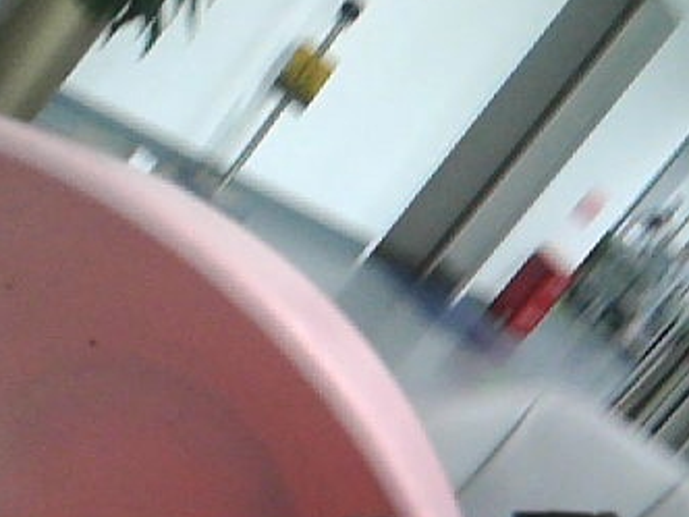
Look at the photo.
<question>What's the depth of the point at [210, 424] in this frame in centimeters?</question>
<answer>17</answer>
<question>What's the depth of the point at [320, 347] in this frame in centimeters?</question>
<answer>11</answer>
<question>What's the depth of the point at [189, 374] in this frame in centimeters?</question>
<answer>17</answer>
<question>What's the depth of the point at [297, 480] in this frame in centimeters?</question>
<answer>17</answer>
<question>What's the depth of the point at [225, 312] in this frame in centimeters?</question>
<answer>15</answer>
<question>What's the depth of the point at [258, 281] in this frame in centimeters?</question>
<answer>11</answer>
